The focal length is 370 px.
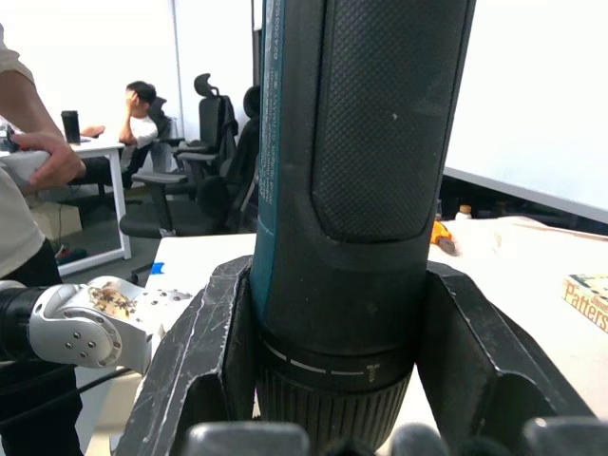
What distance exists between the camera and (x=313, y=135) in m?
0.061

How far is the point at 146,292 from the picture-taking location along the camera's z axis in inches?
11.09

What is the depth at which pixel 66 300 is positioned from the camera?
26.8cm

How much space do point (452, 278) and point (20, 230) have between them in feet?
2.532

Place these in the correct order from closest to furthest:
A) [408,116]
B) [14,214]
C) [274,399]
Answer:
[408,116] < [274,399] < [14,214]

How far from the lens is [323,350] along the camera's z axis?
72mm

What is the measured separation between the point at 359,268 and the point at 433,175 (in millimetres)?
21

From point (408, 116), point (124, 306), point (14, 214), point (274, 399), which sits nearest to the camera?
point (408, 116)

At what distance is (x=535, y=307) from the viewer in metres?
0.470

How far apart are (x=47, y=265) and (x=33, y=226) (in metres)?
0.086

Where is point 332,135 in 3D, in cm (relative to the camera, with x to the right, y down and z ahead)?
(0.4, -1.5, 6.0)

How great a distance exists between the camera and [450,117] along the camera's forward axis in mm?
64

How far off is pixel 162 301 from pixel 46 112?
1.855 ft

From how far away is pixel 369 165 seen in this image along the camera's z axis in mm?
61

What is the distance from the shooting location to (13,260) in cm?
62.3

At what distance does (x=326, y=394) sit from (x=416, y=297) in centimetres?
2.7

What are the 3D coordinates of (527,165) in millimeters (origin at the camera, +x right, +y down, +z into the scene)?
(580, -158, 969)

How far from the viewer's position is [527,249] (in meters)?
0.606

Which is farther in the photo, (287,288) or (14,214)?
(14,214)

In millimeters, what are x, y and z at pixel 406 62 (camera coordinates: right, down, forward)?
(15, -25, 57)

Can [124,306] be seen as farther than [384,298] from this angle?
Yes
